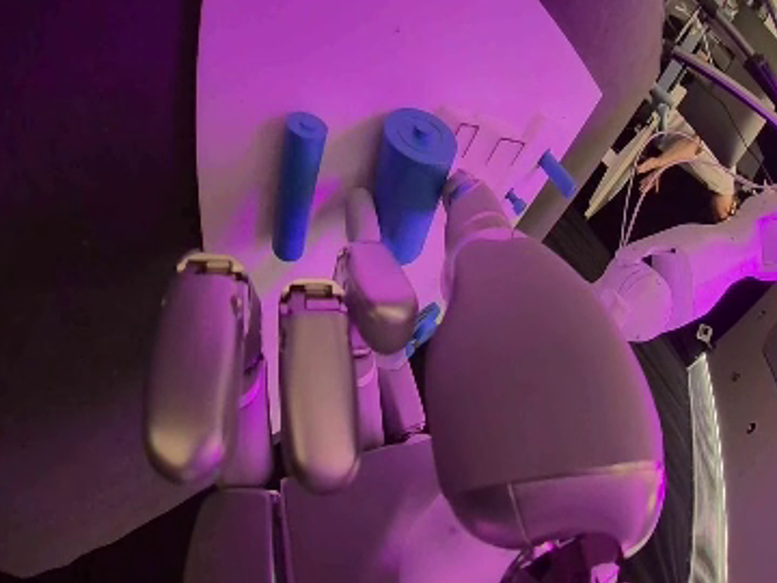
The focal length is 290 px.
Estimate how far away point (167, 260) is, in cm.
8.5
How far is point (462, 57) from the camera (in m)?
0.12
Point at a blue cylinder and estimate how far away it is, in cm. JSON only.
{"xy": [417, 173], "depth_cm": 11.6}
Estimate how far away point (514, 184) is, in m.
0.26
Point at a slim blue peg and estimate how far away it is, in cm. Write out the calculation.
Pixel: (301, 182)
Edge pixels: (286, 260), (308, 113)
Apparent size = √((308 - 286)² + (260 - 113)²) = 149 px
Actual size ≈ 4.9 cm
Distance from the camera = focal length × actual size / apparent size = 290 × 4.9 / 149 = 9.5 cm
